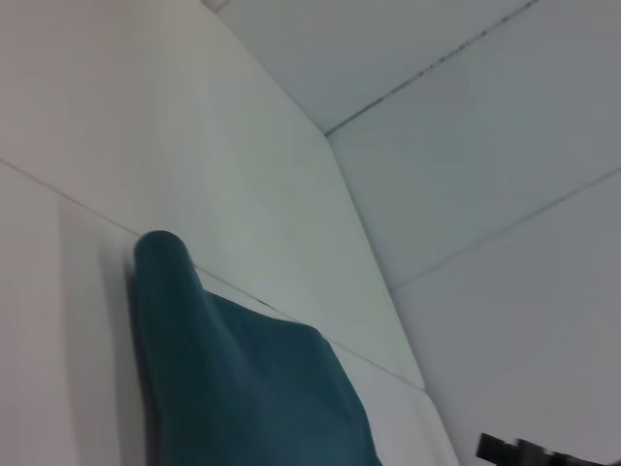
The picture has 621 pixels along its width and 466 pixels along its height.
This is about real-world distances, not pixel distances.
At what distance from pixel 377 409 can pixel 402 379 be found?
169 millimetres

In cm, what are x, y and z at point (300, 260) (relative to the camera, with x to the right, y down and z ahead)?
(-0.5, 2.9, 71.8)

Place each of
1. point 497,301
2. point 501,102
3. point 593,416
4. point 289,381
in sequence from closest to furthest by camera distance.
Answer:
point 289,381 → point 593,416 → point 497,301 → point 501,102

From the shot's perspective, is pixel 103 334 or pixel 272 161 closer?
pixel 103 334

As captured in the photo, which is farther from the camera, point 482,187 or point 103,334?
point 482,187

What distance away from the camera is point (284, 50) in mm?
1059

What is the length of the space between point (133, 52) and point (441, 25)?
0.699m

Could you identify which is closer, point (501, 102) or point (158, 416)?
point (158, 416)

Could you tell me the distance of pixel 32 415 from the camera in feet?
0.921

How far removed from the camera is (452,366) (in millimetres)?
949

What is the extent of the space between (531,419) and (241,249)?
54.3 cm

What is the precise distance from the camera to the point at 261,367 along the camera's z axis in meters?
0.431

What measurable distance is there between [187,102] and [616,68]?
2.427ft

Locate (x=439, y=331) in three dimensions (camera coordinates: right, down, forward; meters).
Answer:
(0.223, 0.157, 0.981)

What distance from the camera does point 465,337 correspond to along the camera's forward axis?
0.955 m

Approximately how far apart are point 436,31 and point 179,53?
0.586 metres

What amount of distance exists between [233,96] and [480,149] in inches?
18.94

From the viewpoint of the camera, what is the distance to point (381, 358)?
815 millimetres

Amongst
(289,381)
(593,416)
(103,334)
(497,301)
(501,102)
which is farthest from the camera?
(501,102)

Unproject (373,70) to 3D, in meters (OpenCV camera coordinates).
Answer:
(0.133, -0.323, 1.151)

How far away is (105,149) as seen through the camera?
1.501 feet

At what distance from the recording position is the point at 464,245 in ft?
3.324

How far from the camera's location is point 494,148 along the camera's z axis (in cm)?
105.2
